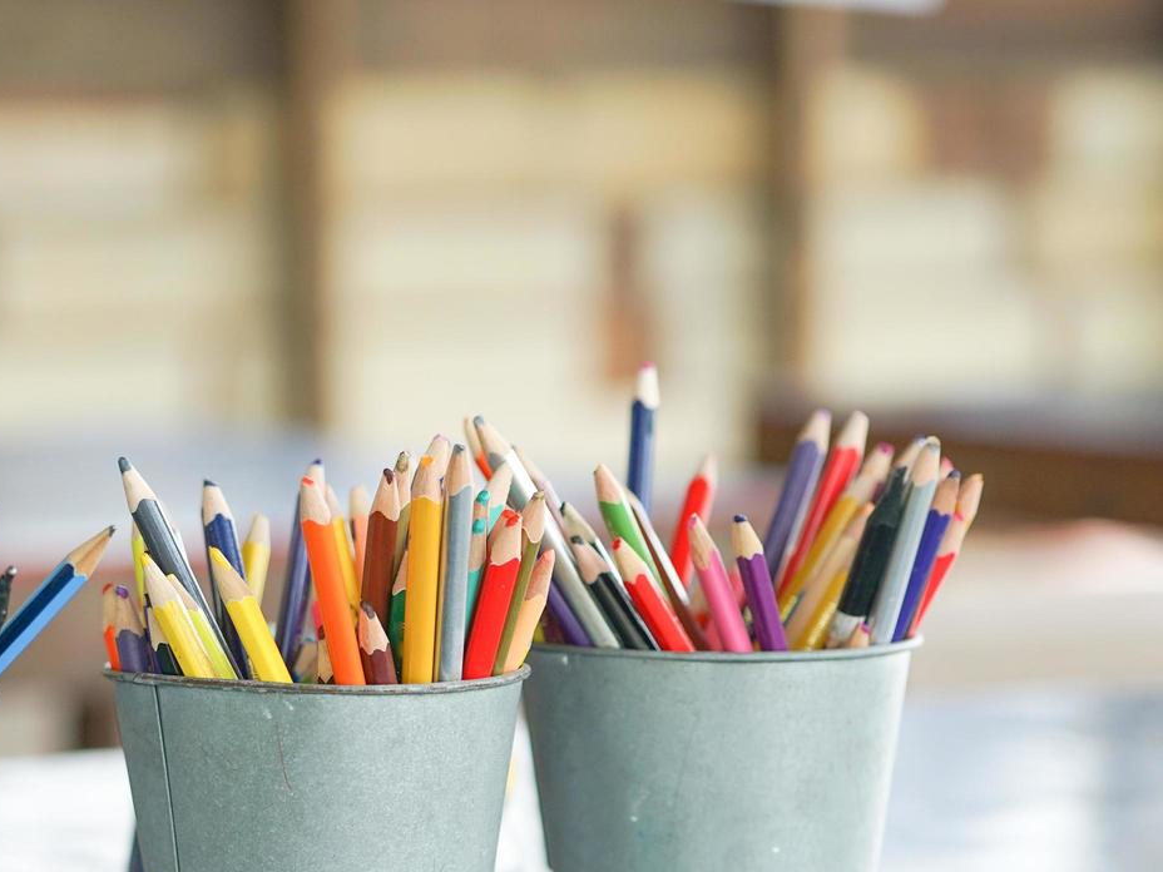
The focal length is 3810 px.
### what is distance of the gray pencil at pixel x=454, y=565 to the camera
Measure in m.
roughly 1.042 meters

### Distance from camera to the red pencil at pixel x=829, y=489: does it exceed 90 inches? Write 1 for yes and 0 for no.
0

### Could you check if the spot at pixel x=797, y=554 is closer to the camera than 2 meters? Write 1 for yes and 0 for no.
1

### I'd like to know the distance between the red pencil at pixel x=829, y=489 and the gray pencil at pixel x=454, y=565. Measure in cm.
roughly 18.0 centimeters

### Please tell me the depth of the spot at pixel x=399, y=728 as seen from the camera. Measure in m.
roughly 1.049 meters

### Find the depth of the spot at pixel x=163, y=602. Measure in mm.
roughly 1054 millimeters

